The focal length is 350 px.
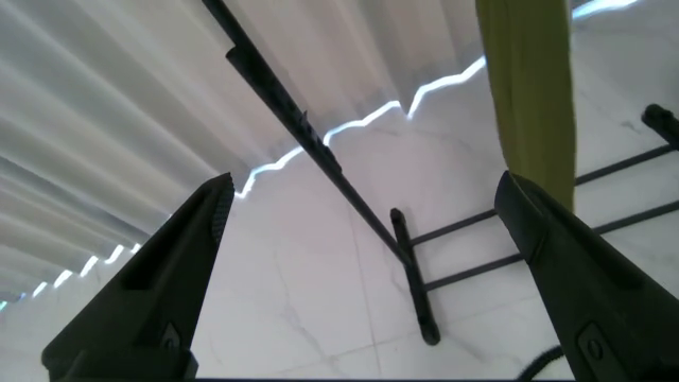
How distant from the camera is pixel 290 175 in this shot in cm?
140.8

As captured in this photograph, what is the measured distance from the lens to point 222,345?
109.2 centimetres

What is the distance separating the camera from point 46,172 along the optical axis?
4.086 ft

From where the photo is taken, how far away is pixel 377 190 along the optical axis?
1.156 m

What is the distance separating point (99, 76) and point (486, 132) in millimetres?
1209

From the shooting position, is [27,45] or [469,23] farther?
[469,23]

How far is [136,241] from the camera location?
156.4 centimetres

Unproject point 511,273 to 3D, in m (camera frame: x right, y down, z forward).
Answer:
(0.417, 0.194, 0.829)

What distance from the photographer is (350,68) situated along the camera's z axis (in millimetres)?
1244

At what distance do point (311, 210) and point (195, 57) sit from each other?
627 millimetres

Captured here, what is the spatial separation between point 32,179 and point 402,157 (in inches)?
53.50

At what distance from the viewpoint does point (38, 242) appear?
1.559 m

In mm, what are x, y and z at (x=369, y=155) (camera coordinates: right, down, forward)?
(115, -137, 1274)

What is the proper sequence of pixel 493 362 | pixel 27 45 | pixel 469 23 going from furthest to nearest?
pixel 469 23 → pixel 27 45 → pixel 493 362

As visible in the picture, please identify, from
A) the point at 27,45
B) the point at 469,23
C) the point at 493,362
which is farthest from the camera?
the point at 469,23

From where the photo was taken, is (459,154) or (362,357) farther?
(459,154)

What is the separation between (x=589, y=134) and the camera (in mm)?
925

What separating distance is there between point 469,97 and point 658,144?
538 millimetres

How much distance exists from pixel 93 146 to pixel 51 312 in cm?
103.9

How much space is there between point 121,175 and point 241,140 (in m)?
0.472

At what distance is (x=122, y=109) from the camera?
1141 mm

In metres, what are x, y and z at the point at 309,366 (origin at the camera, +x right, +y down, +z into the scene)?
(-0.078, 0.464, 0.919)
